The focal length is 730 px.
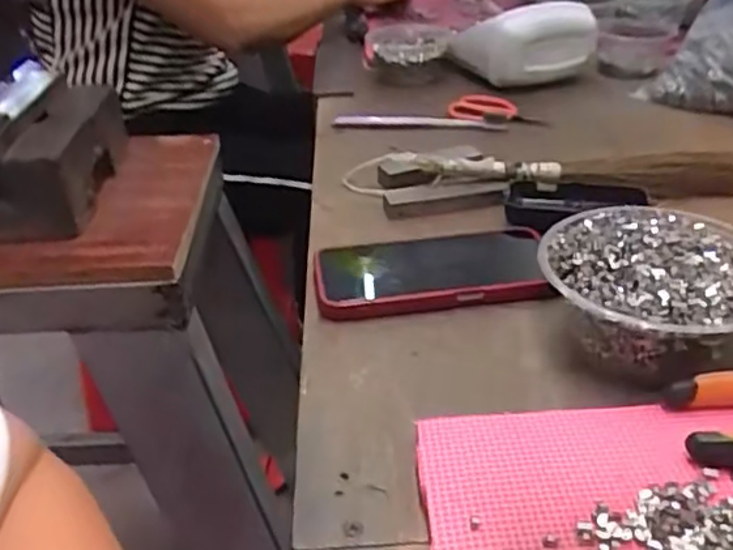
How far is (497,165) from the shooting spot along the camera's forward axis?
2.037ft

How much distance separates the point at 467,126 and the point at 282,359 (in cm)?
45.4

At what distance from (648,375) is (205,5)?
2.859ft

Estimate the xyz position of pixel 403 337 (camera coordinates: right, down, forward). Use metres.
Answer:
(0.023, 0.040, 0.470)

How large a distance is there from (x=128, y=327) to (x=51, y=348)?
0.231ft

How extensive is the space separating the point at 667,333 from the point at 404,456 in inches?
5.90

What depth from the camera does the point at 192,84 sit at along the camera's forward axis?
45.66 inches

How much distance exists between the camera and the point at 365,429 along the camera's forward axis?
1.338 ft

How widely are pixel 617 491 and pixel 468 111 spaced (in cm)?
55.8

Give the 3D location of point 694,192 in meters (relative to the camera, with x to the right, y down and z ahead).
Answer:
(0.287, -0.072, 0.633)

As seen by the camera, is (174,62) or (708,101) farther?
(174,62)

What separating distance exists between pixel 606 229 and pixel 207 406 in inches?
16.40

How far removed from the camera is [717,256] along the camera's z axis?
410 millimetres

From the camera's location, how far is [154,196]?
2.441 feet

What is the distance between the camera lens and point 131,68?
1.12 meters

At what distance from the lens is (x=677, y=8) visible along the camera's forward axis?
108.9cm

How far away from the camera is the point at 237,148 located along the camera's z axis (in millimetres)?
1145

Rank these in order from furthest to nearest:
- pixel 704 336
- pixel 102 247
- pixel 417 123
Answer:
pixel 417 123, pixel 102 247, pixel 704 336

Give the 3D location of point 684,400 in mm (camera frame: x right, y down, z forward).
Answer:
(165, 65, 379)

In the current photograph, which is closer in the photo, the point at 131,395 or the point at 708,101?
the point at 131,395

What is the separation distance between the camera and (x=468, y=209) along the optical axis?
2.012ft

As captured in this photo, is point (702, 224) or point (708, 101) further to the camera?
point (708, 101)

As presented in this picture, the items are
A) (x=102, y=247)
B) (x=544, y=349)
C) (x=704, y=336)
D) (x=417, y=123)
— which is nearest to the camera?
(x=704, y=336)
